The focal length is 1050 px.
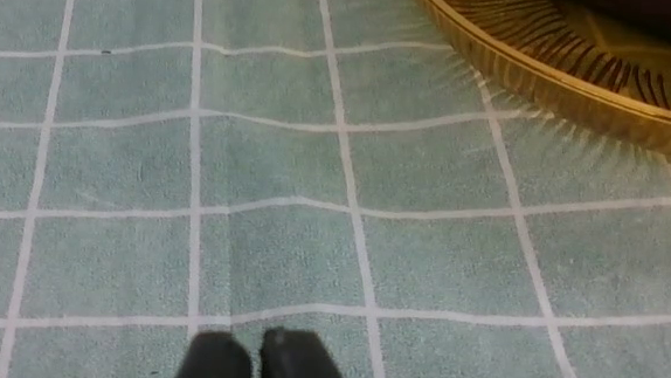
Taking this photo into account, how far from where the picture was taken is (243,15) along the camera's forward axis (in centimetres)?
37.0

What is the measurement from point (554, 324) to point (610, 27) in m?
0.14

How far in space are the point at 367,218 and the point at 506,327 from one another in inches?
1.95

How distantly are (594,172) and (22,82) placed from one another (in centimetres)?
18.0

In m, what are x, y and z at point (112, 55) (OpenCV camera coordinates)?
(-0.074, -0.045, 0.347)

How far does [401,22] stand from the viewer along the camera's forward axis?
37.2cm

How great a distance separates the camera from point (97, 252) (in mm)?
284

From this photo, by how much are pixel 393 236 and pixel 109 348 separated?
85 millimetres

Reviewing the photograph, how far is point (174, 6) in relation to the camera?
1.219 ft

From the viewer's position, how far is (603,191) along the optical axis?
316 mm

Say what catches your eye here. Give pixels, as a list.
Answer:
- amber plate (499, 28)

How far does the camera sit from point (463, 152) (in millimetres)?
325

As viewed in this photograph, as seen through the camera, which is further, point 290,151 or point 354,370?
point 290,151

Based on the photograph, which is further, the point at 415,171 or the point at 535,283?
the point at 415,171

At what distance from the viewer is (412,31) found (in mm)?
369

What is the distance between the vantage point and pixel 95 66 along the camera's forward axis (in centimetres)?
34.2

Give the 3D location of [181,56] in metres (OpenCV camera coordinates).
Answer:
(-0.051, -0.044, 0.350)

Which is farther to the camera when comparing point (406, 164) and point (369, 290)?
point (406, 164)
